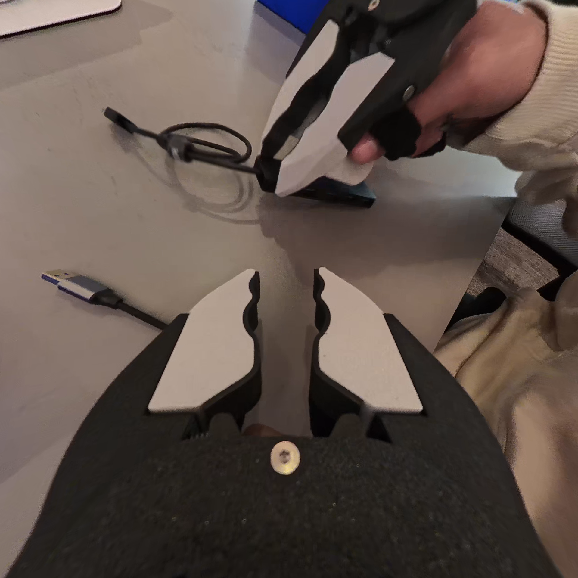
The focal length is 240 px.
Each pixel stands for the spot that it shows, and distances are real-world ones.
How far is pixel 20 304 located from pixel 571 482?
391 millimetres

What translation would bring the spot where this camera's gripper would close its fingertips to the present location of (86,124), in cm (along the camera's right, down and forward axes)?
(-17.6, -13.5, 6.9)

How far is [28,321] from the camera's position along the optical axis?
0.148m

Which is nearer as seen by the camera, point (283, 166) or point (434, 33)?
point (434, 33)

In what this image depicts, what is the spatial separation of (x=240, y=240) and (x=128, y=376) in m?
0.141

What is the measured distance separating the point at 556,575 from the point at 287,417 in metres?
0.127

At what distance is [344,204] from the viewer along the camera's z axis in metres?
0.227

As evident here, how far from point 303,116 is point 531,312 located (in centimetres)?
33.5

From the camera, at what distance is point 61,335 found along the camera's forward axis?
0.148 m

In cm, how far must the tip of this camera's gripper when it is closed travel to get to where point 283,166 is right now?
7.3

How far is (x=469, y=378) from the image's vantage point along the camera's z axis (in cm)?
26.8

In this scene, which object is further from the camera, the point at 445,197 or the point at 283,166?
the point at 445,197

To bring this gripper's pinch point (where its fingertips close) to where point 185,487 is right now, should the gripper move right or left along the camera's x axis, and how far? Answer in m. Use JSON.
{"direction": "left", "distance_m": 0.018}

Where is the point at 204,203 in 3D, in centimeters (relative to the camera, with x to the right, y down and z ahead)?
(-7.1, -7.1, 20.2)

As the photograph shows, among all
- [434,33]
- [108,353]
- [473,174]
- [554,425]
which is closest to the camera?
[434,33]

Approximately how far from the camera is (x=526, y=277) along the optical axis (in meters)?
1.236

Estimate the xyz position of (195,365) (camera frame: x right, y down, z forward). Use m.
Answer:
(-0.028, 0.023, 0.073)

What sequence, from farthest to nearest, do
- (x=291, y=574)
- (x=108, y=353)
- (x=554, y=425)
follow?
(x=554, y=425) > (x=108, y=353) > (x=291, y=574)

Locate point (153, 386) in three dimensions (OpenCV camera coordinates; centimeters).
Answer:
(-3.7, 2.7, 6.7)

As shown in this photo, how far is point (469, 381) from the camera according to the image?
266mm

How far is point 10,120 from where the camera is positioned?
201 millimetres

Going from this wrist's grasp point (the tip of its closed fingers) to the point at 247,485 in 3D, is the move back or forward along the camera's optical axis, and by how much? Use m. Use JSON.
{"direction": "back", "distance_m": 0.098}

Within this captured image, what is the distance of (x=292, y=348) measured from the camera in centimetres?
16.9

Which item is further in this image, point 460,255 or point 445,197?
point 445,197

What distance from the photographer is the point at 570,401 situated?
0.615 feet

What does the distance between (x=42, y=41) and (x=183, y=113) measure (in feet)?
0.527

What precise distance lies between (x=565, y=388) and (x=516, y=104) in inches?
8.38
